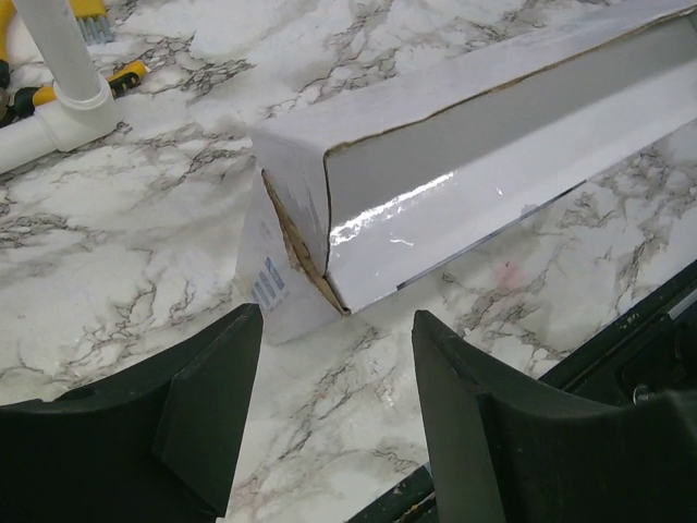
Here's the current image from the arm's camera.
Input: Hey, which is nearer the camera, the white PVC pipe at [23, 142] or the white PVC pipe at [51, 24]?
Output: the white PVC pipe at [51, 24]
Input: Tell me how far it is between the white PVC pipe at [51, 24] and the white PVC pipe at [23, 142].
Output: 101 mm
